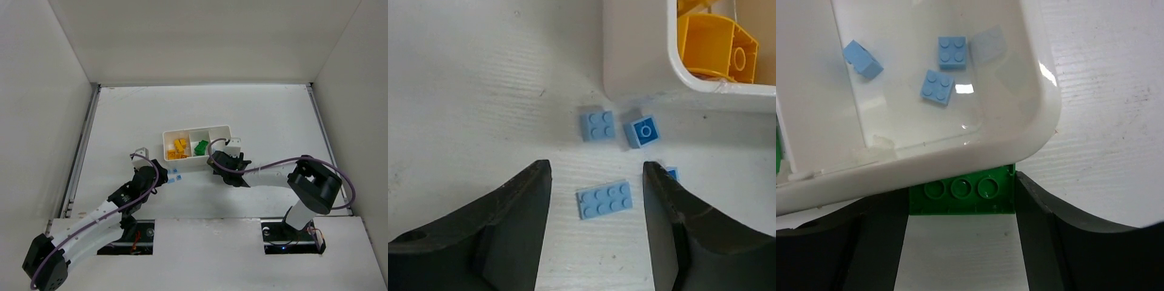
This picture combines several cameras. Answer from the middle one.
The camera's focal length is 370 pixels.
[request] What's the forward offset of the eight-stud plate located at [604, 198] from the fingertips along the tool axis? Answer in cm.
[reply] 2.0
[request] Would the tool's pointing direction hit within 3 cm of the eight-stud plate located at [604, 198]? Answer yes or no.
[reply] no
